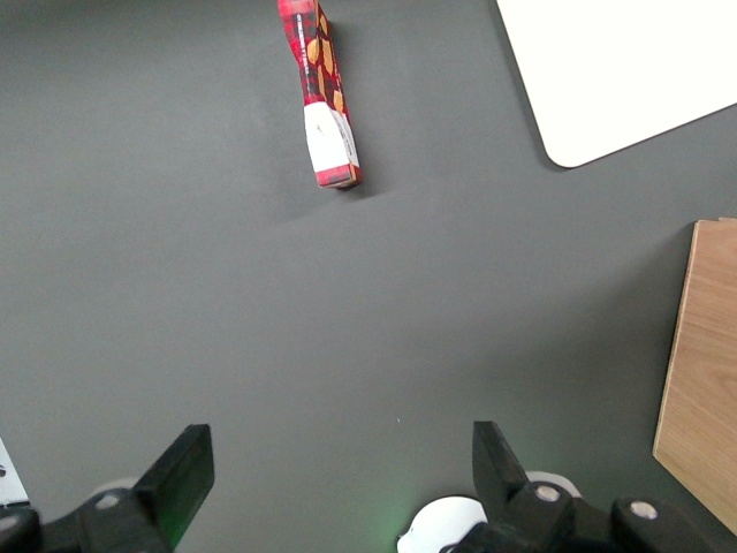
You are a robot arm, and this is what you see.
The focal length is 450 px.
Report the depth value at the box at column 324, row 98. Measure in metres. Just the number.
0.511
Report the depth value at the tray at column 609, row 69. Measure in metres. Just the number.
0.573
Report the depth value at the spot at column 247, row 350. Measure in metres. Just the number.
0.675
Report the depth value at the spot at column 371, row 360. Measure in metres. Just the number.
0.666
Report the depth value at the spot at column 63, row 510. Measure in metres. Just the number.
0.743
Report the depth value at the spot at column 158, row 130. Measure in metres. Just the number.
0.623
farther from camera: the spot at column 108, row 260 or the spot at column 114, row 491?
spot at column 108, row 260
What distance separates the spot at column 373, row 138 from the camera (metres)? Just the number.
0.610
